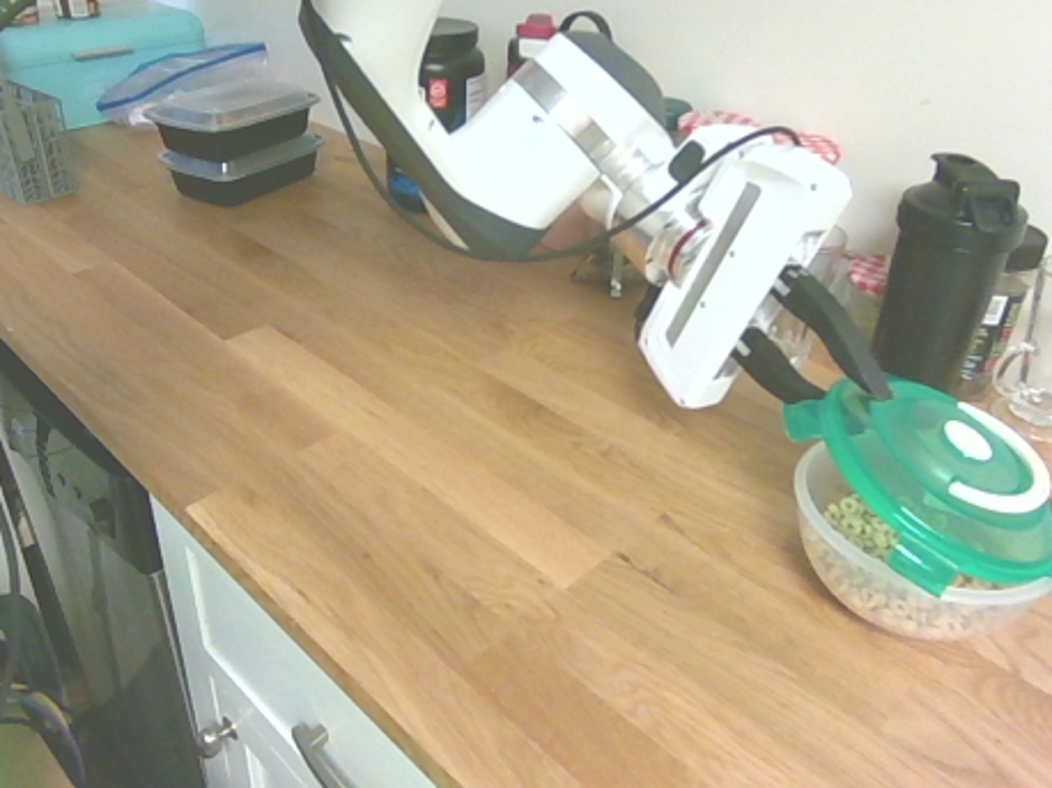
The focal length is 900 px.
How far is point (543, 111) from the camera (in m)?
0.601
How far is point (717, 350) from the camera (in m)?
0.628
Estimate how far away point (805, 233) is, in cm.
58.5
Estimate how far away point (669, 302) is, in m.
0.660
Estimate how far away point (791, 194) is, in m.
0.561
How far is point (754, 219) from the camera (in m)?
0.587
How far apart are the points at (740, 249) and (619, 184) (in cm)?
10.4
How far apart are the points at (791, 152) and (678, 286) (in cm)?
12.8
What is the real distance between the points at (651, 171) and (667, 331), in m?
0.119
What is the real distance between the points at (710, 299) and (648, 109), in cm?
13.9
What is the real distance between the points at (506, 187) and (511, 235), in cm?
3.5
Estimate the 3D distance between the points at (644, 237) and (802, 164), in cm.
12.2
